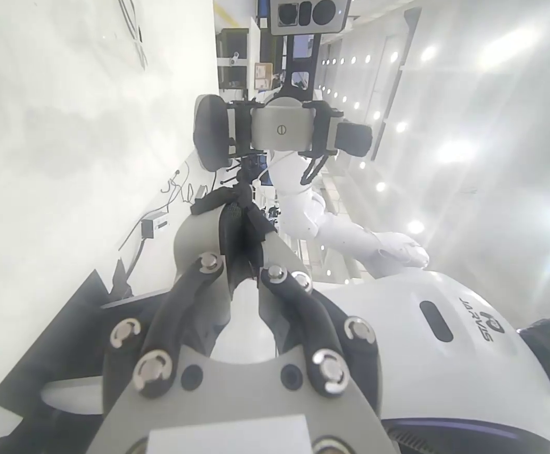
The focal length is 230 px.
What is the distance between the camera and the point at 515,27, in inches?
approximately 138.2 inches

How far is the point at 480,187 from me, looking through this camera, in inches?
approximately 155.8 inches

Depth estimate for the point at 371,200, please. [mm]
approximately 5952 millimetres

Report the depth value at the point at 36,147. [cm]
approximately 16.2 centimetres

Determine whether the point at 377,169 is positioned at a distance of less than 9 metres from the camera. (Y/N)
Y

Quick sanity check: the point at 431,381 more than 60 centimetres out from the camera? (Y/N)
N

